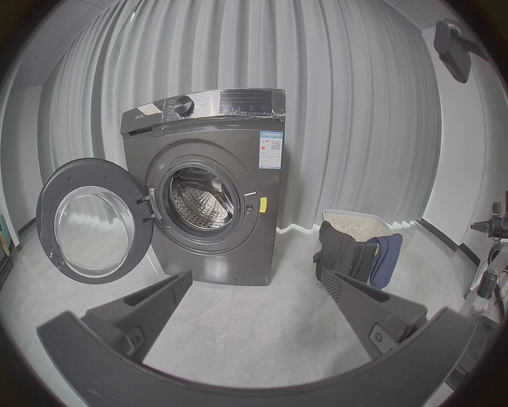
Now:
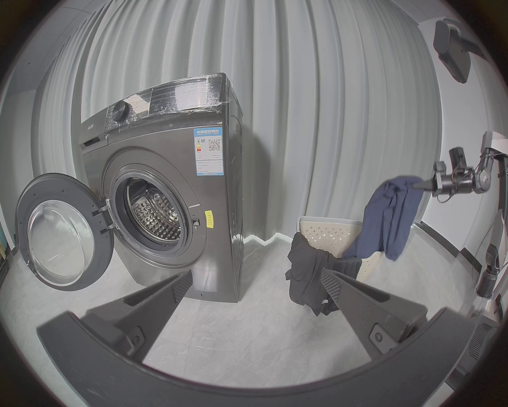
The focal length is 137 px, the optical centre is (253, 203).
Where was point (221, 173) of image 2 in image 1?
[279, 167]
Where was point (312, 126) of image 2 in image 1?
[328, 131]
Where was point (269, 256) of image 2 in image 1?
[289, 246]
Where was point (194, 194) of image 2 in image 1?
[253, 183]
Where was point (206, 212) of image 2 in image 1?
[261, 199]
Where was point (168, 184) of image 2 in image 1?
[228, 175]
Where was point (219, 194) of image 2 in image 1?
[275, 184]
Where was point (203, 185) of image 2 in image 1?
[262, 176]
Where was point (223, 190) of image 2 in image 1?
[278, 181]
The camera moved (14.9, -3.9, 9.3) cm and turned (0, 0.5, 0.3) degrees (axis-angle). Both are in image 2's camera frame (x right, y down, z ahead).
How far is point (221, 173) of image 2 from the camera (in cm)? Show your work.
Same point in image 1: (279, 167)
Lens distortion: small
Without the rotation = (279, 167) rotated by (0, -0.5, -0.3) degrees = (278, 167)
Disparity in x = 278 - 221 = 57 px
Pixels from centre = 278 - 253 = 25 px
Depth = (focal length × move right - pixels from centre × move ahead) / disparity = (137 × 14.9 - 25 × 9.3) / 57 = (2041.3 - 232.5) / 57 = 1808.8 / 57 = 31.7 cm
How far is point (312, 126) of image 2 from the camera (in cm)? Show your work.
Same point in image 1: (328, 131)
Lens distortion: too large to triangulate
Depth ≈ 71.0 cm
